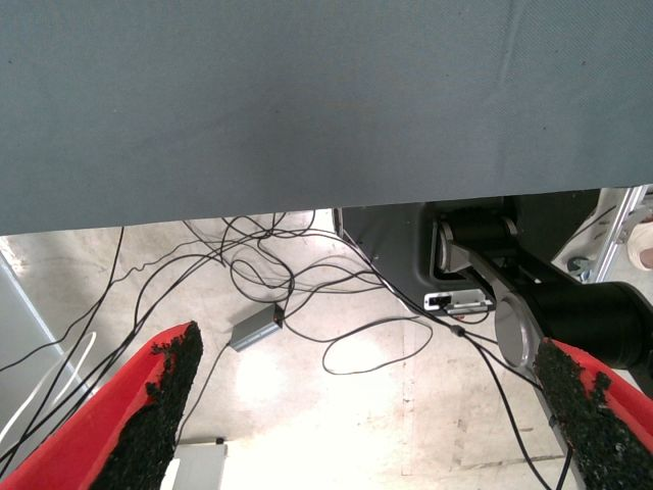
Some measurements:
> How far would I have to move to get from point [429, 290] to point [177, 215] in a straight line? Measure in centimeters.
83.5 centimeters
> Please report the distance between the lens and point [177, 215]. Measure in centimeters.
25.6 centimeters
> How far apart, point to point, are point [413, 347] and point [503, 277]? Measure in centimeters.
95.4 centimeters
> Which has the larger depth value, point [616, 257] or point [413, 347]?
Point [413, 347]
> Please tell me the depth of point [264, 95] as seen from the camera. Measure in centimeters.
21.8 centimeters
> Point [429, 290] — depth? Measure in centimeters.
100.7 centimeters
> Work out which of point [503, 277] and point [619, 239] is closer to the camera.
Point [503, 277]
